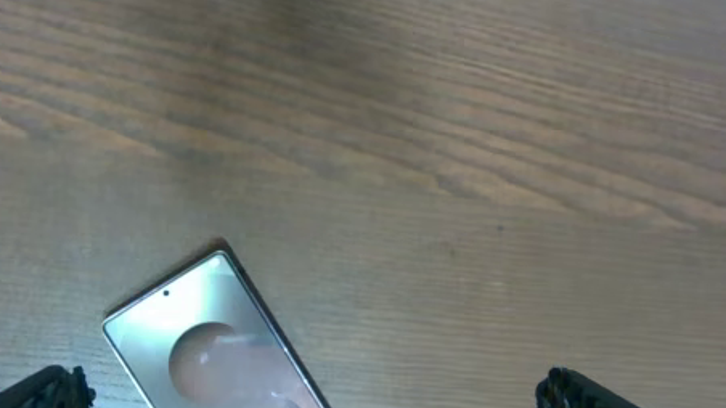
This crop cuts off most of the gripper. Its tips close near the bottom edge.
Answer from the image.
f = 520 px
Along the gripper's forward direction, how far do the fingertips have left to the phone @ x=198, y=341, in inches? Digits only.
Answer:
6
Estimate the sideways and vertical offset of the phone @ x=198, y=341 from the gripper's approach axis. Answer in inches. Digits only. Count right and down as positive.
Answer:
(-2, 5)
